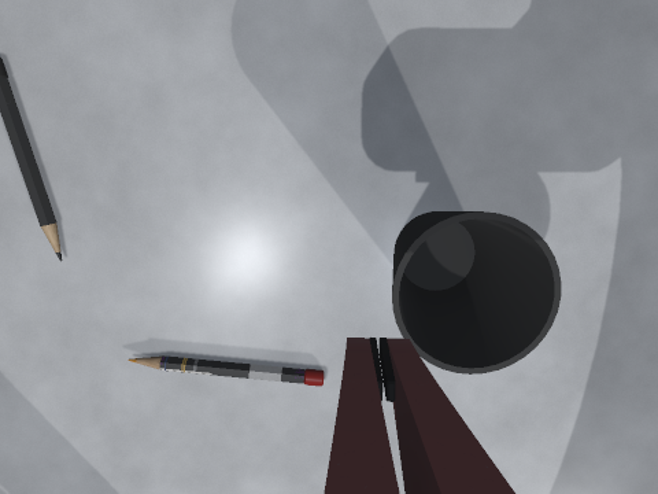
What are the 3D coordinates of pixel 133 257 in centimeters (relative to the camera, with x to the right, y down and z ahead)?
(-12.2, 0.6, 29.7)

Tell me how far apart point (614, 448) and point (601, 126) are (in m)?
0.217

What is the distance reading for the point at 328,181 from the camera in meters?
0.285

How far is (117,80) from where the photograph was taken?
276mm

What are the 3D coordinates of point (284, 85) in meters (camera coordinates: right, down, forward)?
(-0.026, -0.094, 0.275)

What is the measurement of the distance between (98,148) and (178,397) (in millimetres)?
166

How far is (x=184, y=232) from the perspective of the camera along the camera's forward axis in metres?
0.293

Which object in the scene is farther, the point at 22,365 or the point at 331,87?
the point at 22,365

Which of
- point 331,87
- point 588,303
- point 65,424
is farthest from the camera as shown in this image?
point 65,424

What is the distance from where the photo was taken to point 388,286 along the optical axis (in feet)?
0.978

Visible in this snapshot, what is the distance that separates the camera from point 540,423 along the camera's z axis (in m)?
0.316

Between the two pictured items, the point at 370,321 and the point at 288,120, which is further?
the point at 370,321

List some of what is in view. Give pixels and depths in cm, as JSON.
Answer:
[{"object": "cup", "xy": [473, 290], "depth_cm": 27.5}, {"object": "pencil", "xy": [233, 369], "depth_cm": 30.1}]

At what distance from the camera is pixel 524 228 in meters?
0.201

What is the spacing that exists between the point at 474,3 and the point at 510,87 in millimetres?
51

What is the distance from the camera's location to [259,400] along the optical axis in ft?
1.036

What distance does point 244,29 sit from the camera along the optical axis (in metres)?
0.269

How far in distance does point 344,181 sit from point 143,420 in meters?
0.210
